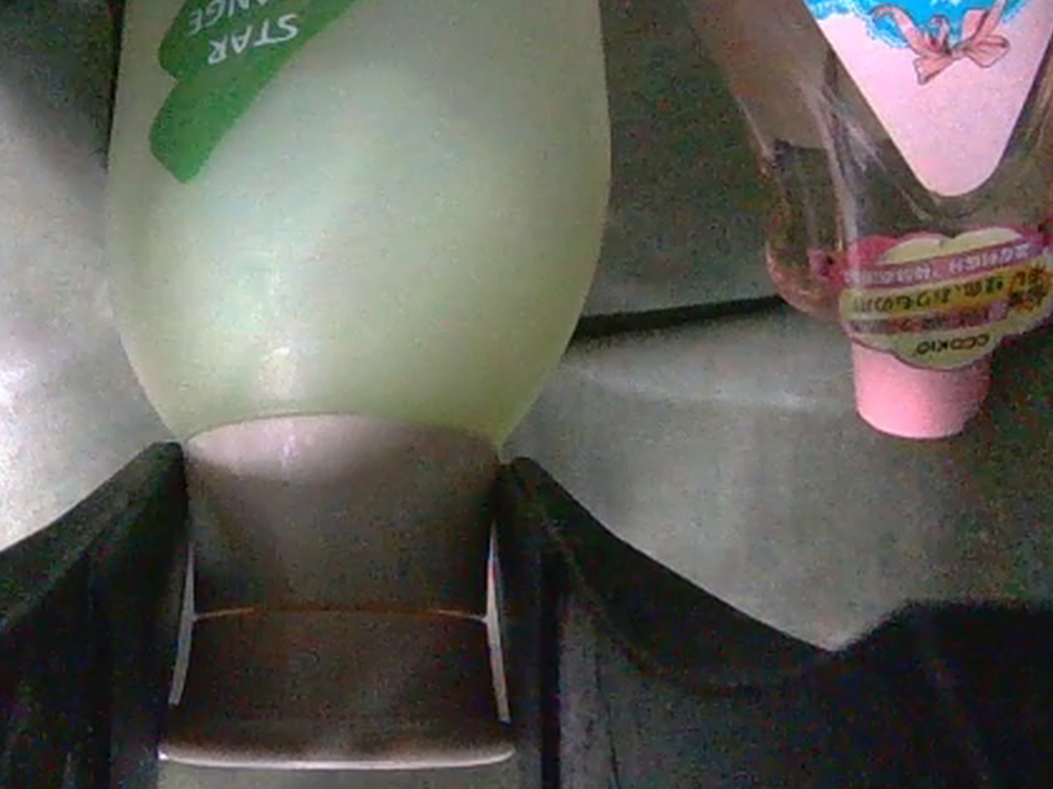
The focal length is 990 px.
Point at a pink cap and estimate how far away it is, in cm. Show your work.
Pixel: (913, 403)
Opposite edges: (856, 389), (981, 401)
Size in the image = sqrt((981 - 856)^2 + (401 - 389)^2) = 126 px
Actual size: about 2.9 cm
Depth = focal length * actual size / size in the image = 990 * 2.9 / 126 = 22.8 cm
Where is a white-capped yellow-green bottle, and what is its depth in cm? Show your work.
Pixel: (360, 159)
Opposite edges: (111, 260), (594, 260)
Size in the image = 594 - 111 = 483 px
Actual size: about 7.1 cm
Depth = focal length * actual size / size in the image = 990 * 7.1 / 483 = 14.6 cm
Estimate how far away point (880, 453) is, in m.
0.252
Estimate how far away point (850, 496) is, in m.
0.249
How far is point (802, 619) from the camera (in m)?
0.238
